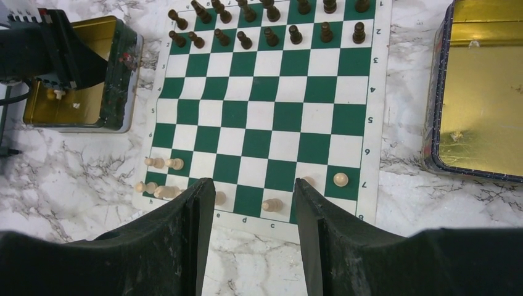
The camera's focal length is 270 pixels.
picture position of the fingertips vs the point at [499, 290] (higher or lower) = higher
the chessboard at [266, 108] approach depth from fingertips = 18.5cm
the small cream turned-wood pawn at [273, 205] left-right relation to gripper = right
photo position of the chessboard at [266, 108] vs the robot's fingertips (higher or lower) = higher
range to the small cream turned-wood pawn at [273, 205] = 30.6cm
